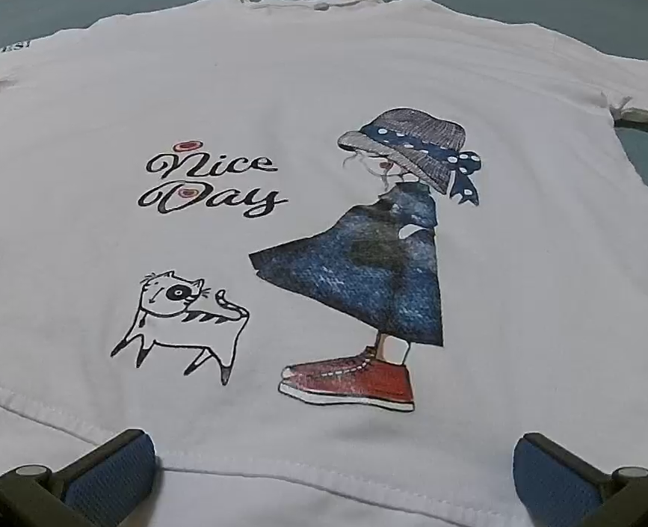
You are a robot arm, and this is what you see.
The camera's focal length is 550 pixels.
Input: How far from point x=13, y=433 is point x=403, y=271 in inches?
Output: About 5.6 inches, straight-line.
Input: what is distance of point x=474, y=191 to the camera
I need it in inches.
Output: Close to 9.3 inches.
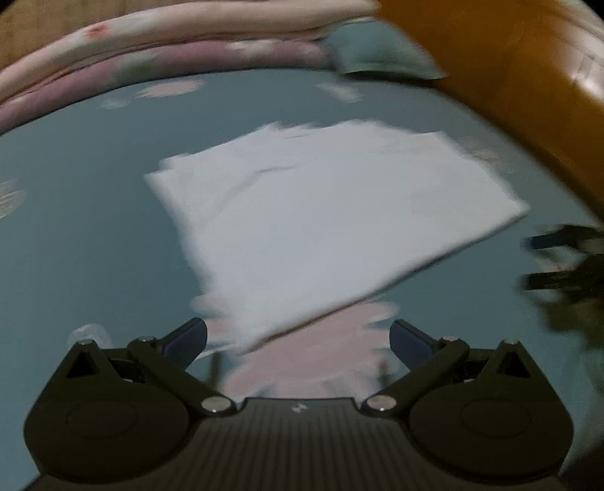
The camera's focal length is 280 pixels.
Input: How far from point x=279, y=361 is point x=330, y=46 in inches?
Output: About 36.4 inches, straight-line.
Input: what is distance of point x=105, y=176 to the camera
I need it in inches.
Output: Close to 10.8 inches.
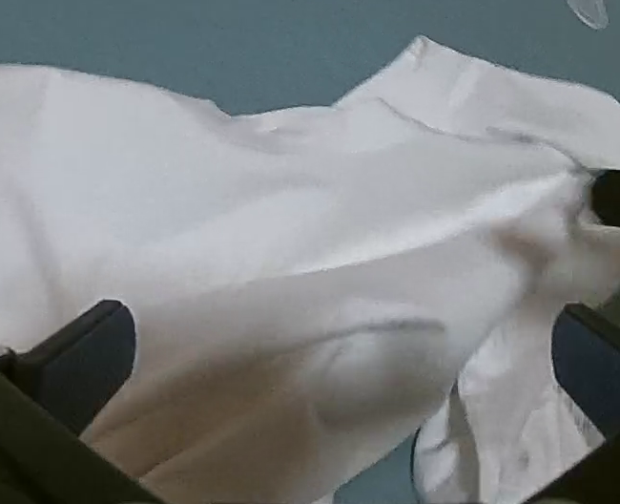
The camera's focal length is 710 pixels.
Input: How far from point x=340, y=407 is point x=86, y=19 in inches?
Output: About 7.9 inches, straight-line.
Input: what is distance of point x=434, y=55 to the camera
I need it in inches.
Output: Close to 13.8 inches.
